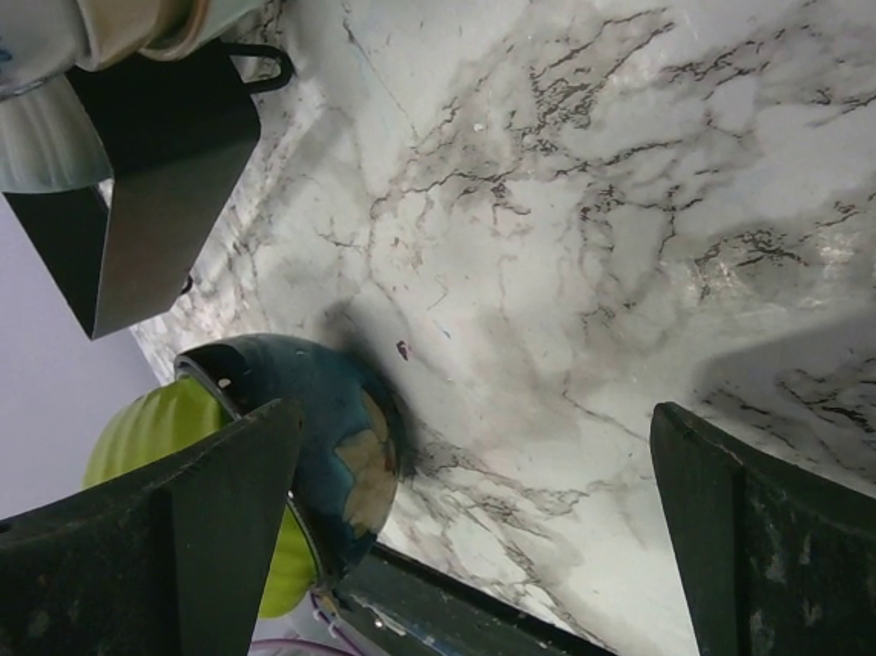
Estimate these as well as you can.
The beige bowl @ (131, 2) lies ahead of the gripper tips, along the gripper axis, by one inch.
The z-distance from the camera to the white bowl @ (42, 32) is four inches.
Seen from the wrist camera, the beige bowl @ (131, 2) is offset from the fingertips by two inches left.
